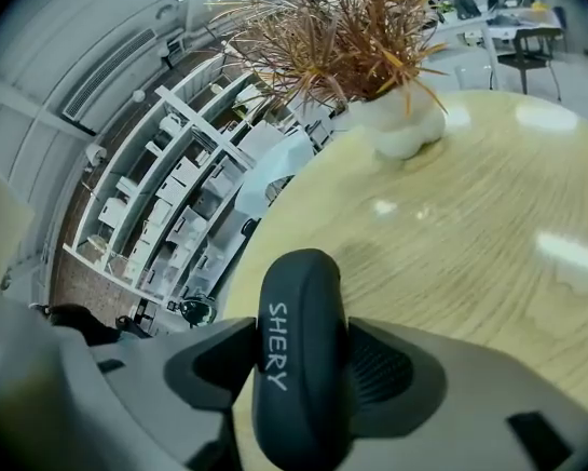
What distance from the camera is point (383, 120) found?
0.13m

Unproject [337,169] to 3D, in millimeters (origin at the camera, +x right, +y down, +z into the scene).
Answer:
(71, -110, 253)

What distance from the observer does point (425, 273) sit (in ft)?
0.32

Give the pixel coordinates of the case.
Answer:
(299, 332)

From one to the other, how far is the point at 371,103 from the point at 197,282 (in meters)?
2.17

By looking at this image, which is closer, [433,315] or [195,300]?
[433,315]

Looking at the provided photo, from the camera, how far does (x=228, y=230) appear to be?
2.23 meters

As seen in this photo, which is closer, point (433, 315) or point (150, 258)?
point (433, 315)

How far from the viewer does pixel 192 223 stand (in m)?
1.57

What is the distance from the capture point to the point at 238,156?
5.588 feet

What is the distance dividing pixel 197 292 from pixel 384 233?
2.18m

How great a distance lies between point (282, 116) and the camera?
78.78 inches

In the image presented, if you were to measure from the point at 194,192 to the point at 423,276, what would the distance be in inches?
85.62

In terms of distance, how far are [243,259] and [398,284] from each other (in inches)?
11.02

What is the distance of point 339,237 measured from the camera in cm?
17.7

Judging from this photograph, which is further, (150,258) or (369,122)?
(150,258)

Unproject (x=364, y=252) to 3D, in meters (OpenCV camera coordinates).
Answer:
(0.066, 0.016, 0.145)

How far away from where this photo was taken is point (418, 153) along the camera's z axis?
15.0 cm
